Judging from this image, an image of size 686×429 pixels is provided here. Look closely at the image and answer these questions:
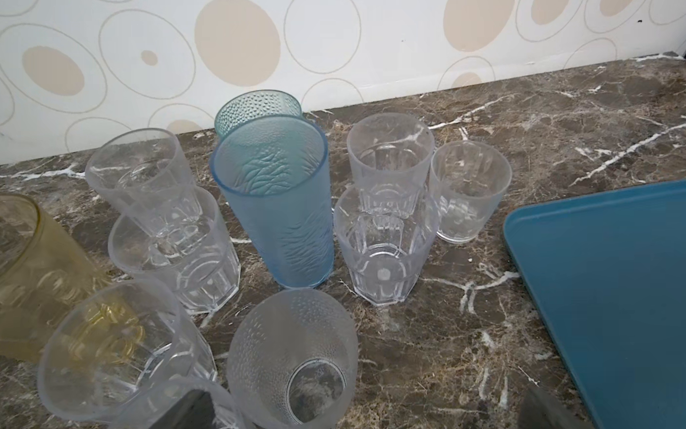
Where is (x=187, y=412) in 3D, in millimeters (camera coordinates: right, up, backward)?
(-39, -47, -86)

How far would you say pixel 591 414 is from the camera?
0.24 m

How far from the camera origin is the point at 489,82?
1.707ft

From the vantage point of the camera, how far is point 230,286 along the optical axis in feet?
1.06

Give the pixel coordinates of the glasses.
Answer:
(385, 254)

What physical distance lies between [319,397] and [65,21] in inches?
18.60

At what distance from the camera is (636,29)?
51.7 centimetres

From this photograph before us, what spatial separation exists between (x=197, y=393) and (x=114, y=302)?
0.20 meters

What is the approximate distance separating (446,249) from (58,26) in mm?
496

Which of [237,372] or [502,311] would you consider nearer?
[237,372]

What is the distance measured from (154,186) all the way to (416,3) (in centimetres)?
38.9

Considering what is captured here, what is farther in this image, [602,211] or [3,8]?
[3,8]

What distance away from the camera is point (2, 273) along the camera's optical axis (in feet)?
0.65

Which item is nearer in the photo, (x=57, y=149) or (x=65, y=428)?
(x=65, y=428)

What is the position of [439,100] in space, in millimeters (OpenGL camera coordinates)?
(148, 163, -501)

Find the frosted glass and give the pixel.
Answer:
(294, 365)

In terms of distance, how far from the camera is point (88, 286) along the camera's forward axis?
0.26 m

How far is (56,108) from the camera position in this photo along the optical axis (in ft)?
1.52

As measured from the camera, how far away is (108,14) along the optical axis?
402mm
